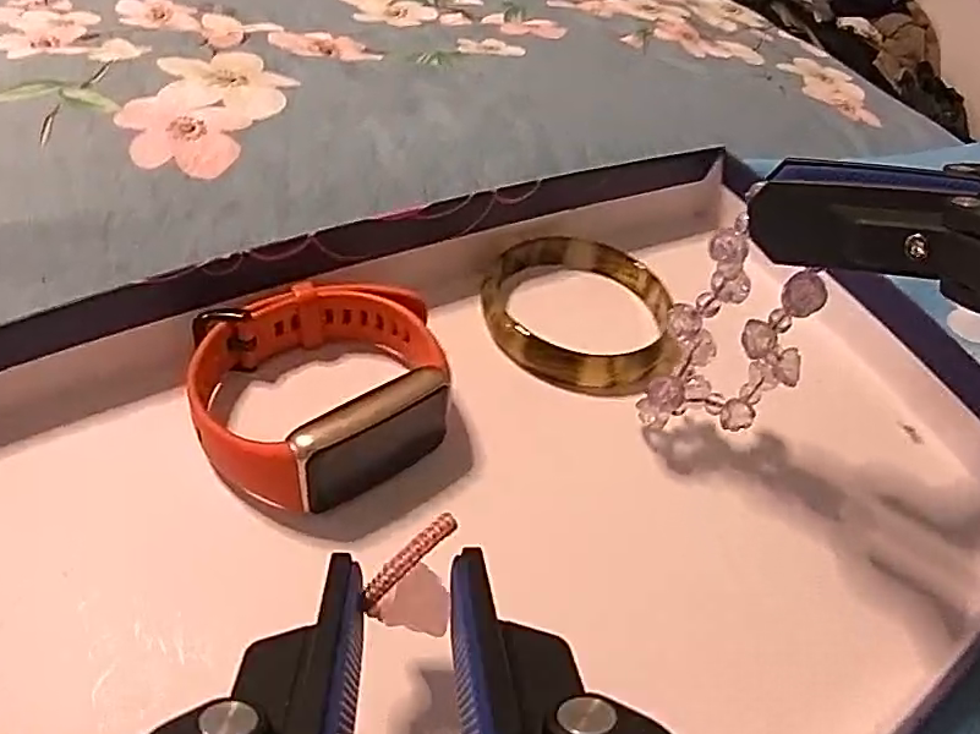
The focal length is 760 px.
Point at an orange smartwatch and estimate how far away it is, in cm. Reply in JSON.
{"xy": [376, 436], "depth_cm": 17.1}
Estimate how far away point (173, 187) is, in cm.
37.3
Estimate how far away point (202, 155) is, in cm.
39.0
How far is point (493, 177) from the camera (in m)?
0.420
